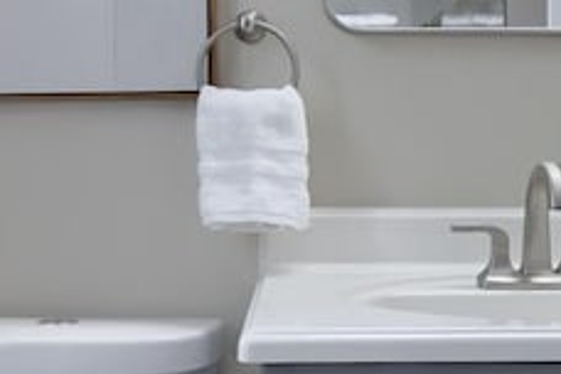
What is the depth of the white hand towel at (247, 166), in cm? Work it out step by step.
Edges: (254, 88), (253, 231)
Actual span ≈ 18.0 cm
Span in the image = √((254 − 253)² + (231 − 88)²) = 143 px
Focal length ≈ 1370 px
Distance from the camera = focal length × actual span / span in the image = 1370 × 18.0 / 143 = 172.4 cm
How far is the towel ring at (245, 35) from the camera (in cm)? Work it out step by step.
Edges: (196, 66), (300, 67)
Actual span ≈ 14.1 cm
Span in the image = √((300 − 196)² + (67 − 66)²) = 104 px
Distance from the camera = focal length × actual span / span in the image = 1370 × 14.1 / 104 = 185.7 cm
